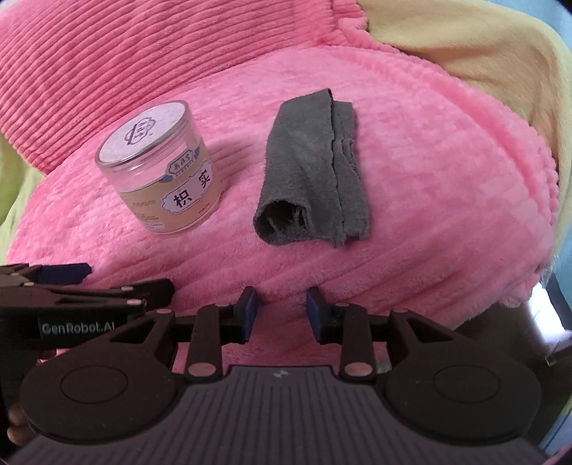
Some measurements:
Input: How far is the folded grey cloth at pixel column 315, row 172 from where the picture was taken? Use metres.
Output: Maybe 0.188 metres.
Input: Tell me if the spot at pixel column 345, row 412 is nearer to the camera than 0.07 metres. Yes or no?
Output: Yes.
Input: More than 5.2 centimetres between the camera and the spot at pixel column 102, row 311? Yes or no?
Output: Yes.
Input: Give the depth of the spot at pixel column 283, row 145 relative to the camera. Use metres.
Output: About 0.218 metres from the camera.
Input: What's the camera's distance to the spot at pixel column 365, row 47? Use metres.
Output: The spot at pixel column 365, row 47 sits about 0.426 metres away.
